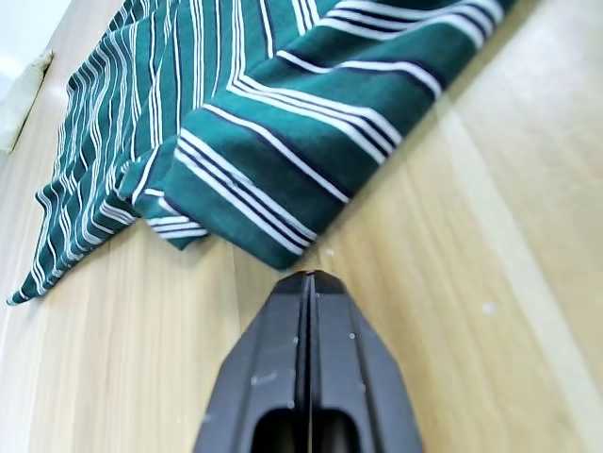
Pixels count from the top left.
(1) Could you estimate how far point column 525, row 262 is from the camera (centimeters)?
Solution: 7.5 cm
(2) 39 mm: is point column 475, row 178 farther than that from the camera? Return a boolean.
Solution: True
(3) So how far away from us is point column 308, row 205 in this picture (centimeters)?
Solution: 10.6 cm
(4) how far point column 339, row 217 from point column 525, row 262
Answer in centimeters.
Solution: 5.6 cm
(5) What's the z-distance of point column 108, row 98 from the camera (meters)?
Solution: 0.272 m
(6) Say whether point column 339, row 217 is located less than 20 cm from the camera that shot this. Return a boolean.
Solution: True
